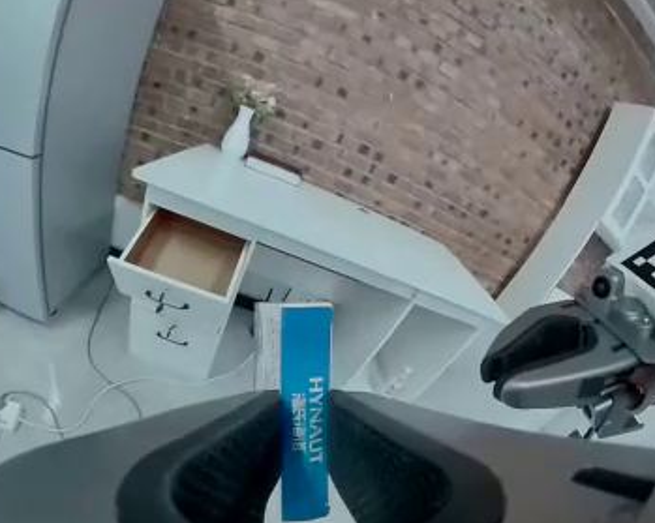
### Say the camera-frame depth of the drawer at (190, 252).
85 cm

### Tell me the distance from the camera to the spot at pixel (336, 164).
129 cm

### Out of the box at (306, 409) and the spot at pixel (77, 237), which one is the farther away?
the spot at pixel (77, 237)

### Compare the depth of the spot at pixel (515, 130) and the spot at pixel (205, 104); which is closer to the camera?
the spot at pixel (205, 104)

